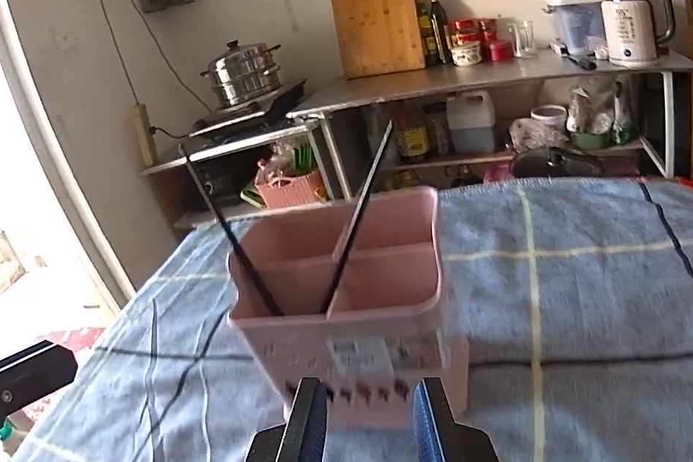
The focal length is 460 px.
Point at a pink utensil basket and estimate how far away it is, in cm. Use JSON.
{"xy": [383, 334], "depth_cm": 27.6}
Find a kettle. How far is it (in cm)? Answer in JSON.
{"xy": [629, 15], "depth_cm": 86.2}
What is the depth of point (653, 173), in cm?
121.6
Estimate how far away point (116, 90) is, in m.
1.359
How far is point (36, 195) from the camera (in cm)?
128.8
